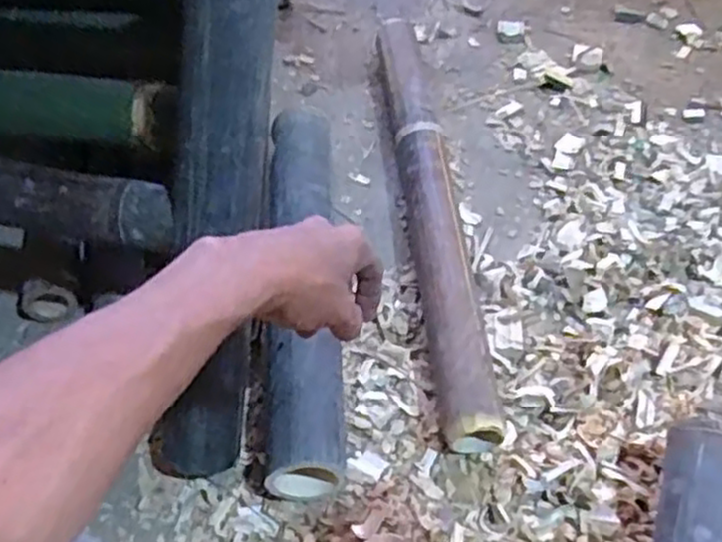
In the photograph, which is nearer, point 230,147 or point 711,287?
point 230,147

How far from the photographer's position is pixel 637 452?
701 millimetres

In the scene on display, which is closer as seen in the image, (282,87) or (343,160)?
(343,160)

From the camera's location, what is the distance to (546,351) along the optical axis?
78.2 cm

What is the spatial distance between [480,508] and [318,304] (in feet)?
1.25

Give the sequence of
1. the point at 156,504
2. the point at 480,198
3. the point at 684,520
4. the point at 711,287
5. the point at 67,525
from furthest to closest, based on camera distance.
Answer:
the point at 480,198, the point at 711,287, the point at 156,504, the point at 684,520, the point at 67,525

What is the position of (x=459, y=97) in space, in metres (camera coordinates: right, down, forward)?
(0.135, -0.237, 1.023)

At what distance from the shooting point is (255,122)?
0.60 m

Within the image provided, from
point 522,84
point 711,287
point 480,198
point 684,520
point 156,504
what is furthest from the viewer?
point 522,84

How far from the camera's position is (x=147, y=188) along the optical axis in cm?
64.1

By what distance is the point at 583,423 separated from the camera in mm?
727

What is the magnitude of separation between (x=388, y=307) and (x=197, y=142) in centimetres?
31.8

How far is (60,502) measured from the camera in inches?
9.64

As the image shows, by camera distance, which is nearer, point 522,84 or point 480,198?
point 480,198

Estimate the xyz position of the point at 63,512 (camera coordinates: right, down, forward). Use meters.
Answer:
(-0.098, 0.079, 0.247)

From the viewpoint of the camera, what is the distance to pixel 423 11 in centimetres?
115.0

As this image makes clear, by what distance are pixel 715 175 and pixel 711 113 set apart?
127 mm

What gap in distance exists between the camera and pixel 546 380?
0.76m

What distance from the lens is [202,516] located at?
0.70m

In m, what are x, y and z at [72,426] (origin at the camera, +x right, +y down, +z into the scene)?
(-0.100, 0.054, 0.260)

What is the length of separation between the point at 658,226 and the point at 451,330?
309mm

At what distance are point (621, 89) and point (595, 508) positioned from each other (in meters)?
0.60

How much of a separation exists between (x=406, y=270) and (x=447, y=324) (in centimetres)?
14.0
